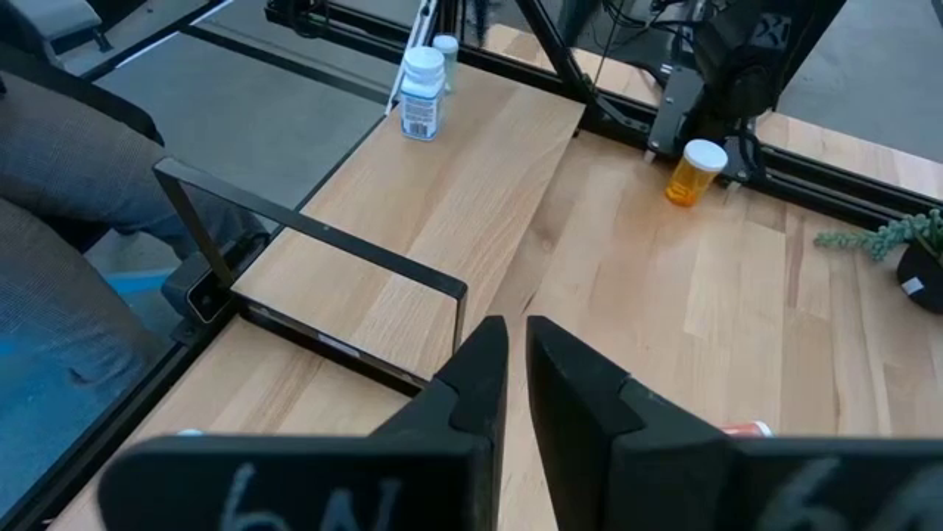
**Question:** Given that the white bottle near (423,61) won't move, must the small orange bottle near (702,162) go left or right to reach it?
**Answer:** left

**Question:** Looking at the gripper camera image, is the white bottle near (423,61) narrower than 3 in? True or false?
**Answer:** true

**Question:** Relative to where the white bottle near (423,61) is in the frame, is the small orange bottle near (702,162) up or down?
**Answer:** down

